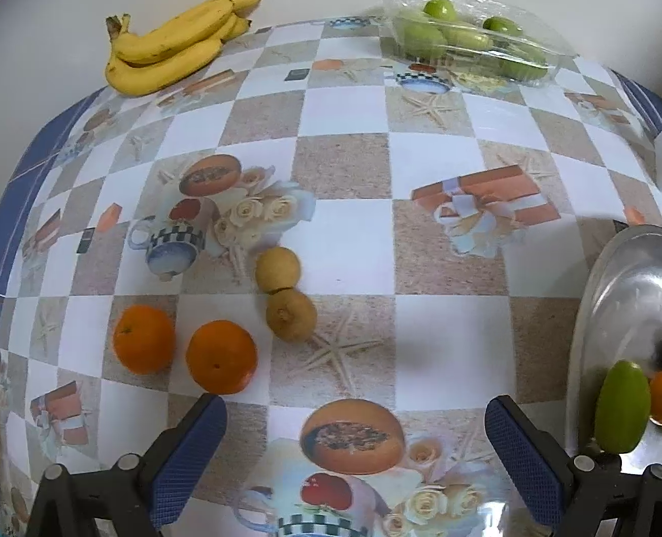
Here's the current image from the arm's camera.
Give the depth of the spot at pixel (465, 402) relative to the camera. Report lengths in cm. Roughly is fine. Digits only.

14

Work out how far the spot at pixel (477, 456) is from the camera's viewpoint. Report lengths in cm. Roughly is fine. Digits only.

13

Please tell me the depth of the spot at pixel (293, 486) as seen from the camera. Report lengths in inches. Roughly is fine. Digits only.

5

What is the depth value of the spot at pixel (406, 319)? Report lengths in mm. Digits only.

161

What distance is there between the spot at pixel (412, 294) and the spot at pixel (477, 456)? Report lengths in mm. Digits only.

96

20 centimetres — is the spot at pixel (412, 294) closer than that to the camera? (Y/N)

Y

